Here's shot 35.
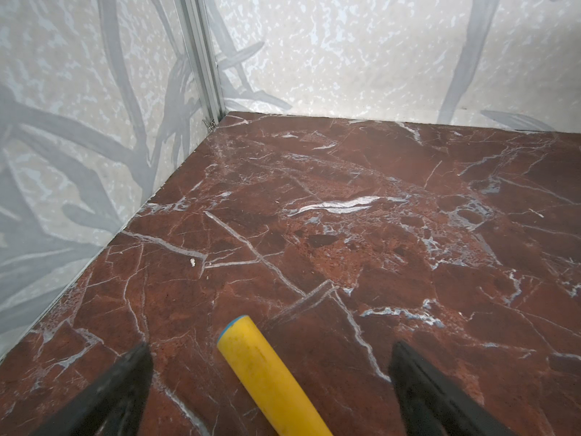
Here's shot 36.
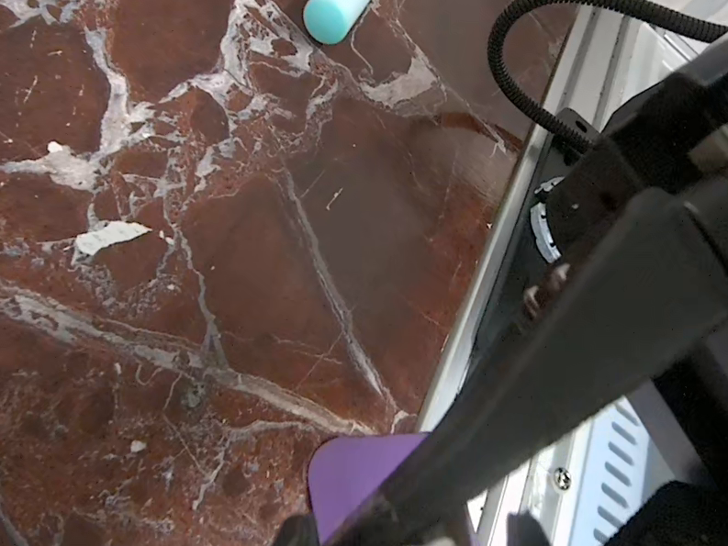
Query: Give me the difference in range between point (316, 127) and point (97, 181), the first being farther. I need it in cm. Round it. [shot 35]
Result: 10 cm, approximately.
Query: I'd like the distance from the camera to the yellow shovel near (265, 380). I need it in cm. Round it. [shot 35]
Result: It's about 13 cm away.
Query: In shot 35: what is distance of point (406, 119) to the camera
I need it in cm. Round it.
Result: Roughly 41 cm.
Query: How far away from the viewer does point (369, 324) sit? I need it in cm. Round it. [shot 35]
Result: It's roughly 18 cm from the lens.
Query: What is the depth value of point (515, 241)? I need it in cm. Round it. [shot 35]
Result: Depth: 23 cm.
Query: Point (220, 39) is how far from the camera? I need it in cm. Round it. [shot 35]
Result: Its depth is about 39 cm.
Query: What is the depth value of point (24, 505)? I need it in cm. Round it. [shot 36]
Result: Close to 22 cm.
